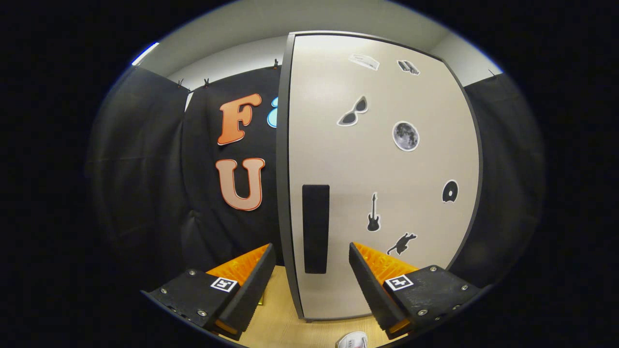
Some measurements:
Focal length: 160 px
The image puts the spot at (209, 97) at a depth of 27in.
The image puts the spot at (222, 75) at a depth of 27in.
The spot at (253, 155) lies at a distance from the spot at (225, 189) of about 10in.
The scene depth at the spot at (229, 241) is 31in.
The spot at (253, 155) sits 28in from the camera.
The z-distance from the camera to the spot at (205, 225) is 29in.
In camera coordinates, the spot at (201, 134) has a depth of 28in.
The range from the camera to the spot at (225, 189) is 29in.
